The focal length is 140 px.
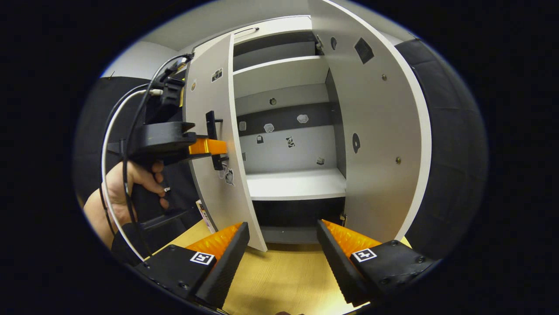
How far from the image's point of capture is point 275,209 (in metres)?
0.698

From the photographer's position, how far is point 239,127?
2.245 ft

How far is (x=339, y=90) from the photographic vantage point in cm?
27.5

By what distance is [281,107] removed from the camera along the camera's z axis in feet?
2.019

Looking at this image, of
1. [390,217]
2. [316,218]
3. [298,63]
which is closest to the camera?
[390,217]

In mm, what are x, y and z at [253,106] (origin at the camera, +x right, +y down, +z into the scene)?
(-134, -308, 644)

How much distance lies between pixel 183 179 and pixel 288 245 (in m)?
0.925

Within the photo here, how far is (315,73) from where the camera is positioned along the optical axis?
0.436m

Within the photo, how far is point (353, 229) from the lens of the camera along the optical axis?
255 mm

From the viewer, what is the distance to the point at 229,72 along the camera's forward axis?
9.47 inches

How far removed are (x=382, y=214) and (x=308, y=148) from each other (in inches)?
20.36

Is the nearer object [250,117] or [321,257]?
[321,257]

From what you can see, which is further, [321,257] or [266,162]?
[266,162]

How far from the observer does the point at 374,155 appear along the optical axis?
0.540 ft

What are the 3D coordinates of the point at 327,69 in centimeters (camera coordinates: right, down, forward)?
(17.5, -38.5, 38.9)

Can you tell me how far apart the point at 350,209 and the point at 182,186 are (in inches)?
44.09

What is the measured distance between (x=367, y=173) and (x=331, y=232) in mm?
140

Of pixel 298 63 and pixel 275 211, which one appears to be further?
pixel 275 211

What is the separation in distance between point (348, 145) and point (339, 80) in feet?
0.571

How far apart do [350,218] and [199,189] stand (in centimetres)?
49.5

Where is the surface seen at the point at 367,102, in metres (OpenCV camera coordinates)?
(0.124, -0.095, 0.152)

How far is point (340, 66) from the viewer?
20.2cm

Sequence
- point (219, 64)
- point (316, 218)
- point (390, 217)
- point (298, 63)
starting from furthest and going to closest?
point (316, 218) > point (298, 63) > point (219, 64) > point (390, 217)
